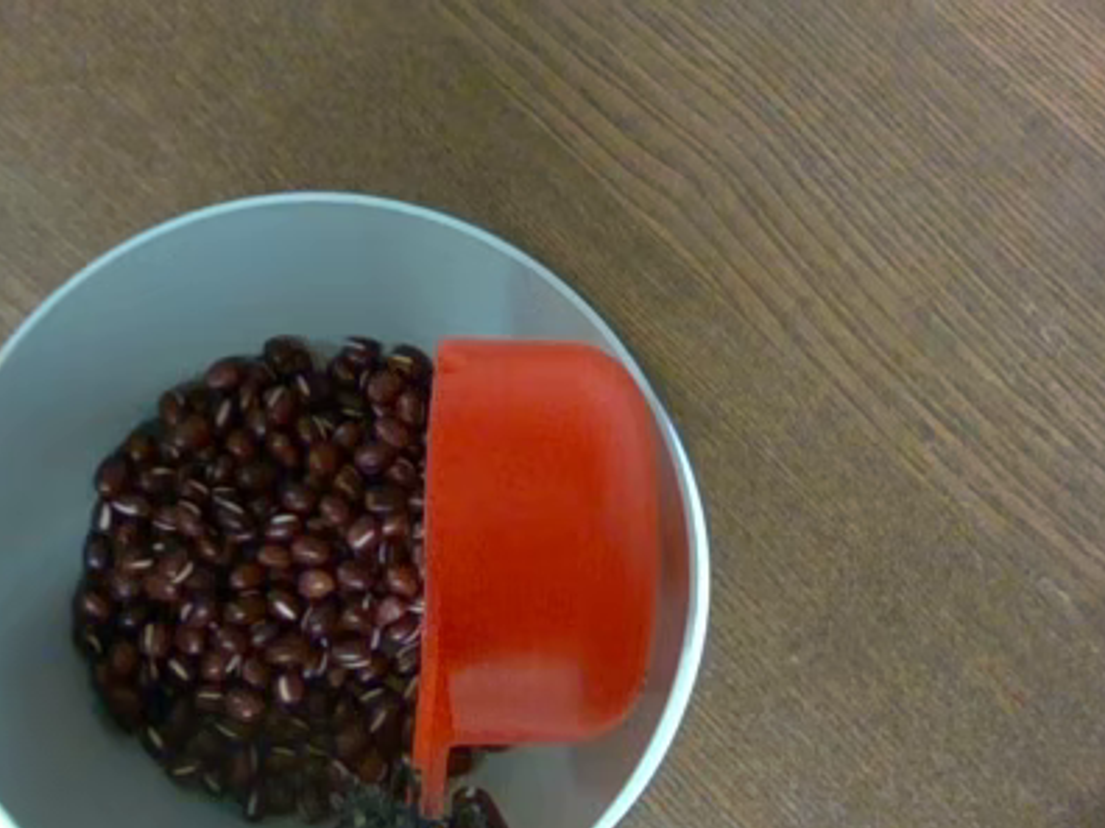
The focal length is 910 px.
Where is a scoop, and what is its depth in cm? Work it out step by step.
Pixel: (539, 444)
Edge pixels: (532, 741), (551, 343)
Size in pixels = √((551 − 532)² + (741 − 343)²) = 398 px
Real size ≈ 4.9 cm
Distance from the camera = focal length × real size ÷ size in pixels = 910 × 4.9 ÷ 398 = 11.2 cm
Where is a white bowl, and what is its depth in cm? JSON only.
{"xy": [316, 266], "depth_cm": 16.4}
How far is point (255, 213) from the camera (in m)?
0.150
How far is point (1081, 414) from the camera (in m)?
0.239
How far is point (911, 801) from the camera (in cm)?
22.1
